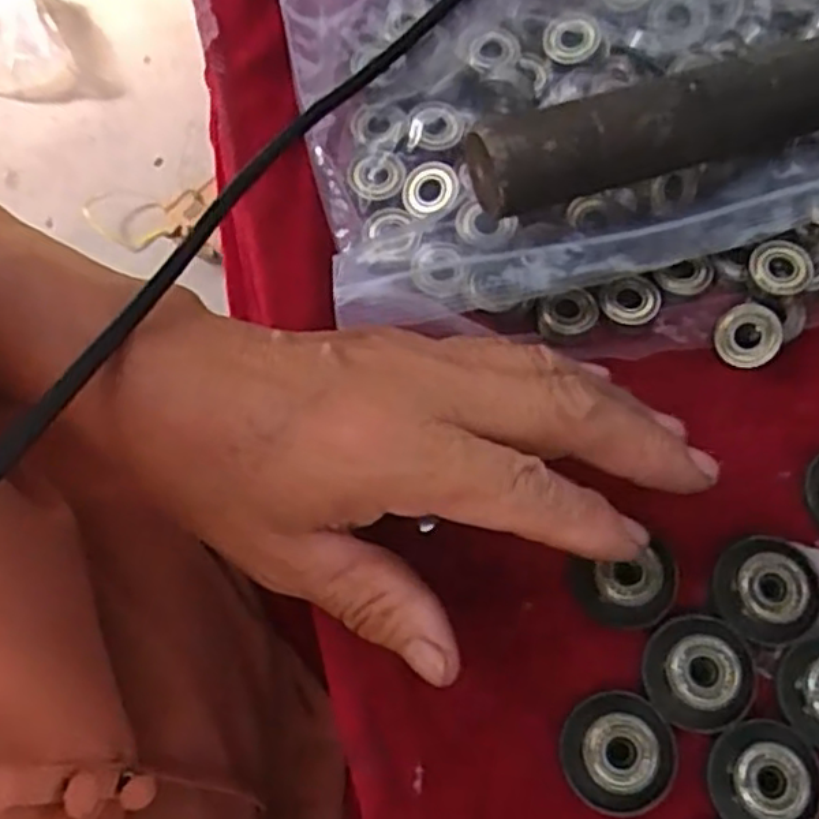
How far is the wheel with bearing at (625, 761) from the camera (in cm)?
23.9
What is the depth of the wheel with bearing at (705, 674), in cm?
24.5
